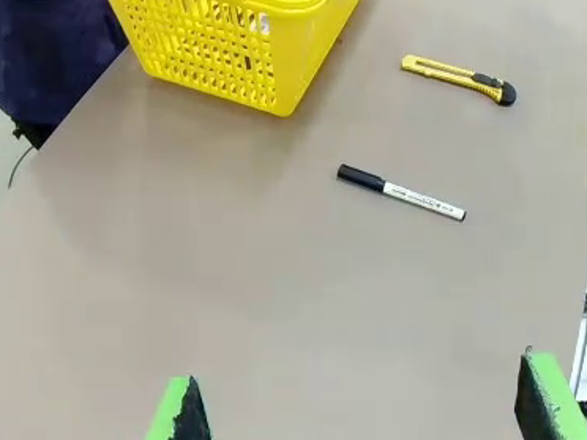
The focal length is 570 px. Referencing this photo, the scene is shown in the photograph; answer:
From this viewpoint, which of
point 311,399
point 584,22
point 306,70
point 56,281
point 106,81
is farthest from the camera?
point 584,22

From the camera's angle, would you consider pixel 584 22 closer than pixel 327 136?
No

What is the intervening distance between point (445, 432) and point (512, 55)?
0.491m

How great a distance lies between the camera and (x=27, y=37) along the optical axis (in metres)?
0.631

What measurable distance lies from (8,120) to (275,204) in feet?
5.311

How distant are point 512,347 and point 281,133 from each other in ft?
1.067

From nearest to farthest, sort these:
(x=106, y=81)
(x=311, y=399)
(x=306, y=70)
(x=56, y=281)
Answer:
(x=311, y=399) → (x=56, y=281) → (x=306, y=70) → (x=106, y=81)

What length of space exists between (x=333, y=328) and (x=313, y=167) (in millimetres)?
176

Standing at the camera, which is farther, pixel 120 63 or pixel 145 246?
pixel 120 63

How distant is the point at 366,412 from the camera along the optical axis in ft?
1.516

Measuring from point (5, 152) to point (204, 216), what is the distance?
1.482 m

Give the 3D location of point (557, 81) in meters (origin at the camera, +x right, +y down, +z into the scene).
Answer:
(0.342, -0.180, 0.672)

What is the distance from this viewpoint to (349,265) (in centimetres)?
53.3

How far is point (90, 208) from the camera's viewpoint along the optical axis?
0.559m

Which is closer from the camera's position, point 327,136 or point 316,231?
point 316,231

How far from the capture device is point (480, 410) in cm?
46.0

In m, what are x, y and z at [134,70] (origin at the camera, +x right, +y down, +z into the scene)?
(-0.194, -0.181, 0.661)

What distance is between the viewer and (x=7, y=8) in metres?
0.591

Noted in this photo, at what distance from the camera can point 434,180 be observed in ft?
1.920

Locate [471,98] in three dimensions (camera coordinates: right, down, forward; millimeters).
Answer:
(211, -145, 648)

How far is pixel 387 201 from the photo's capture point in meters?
0.571

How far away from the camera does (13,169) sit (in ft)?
5.566

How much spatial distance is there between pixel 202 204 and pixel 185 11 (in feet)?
0.620
